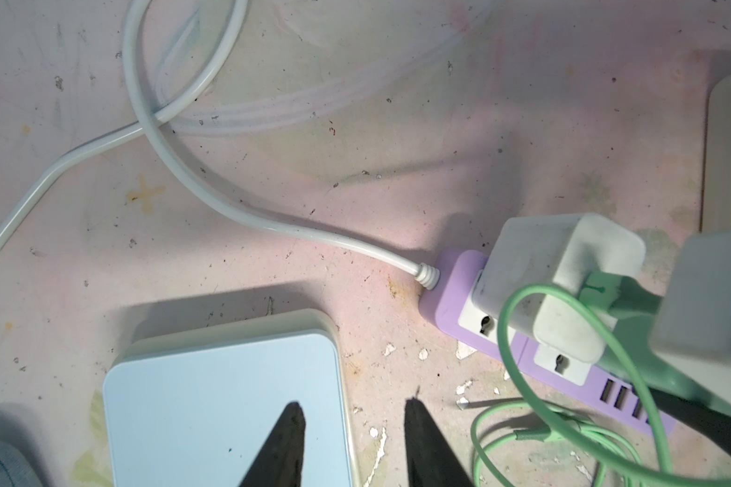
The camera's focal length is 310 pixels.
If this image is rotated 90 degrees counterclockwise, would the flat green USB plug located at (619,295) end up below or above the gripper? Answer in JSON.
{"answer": "above"}
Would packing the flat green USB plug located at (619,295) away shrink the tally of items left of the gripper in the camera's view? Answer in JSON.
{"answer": "no"}
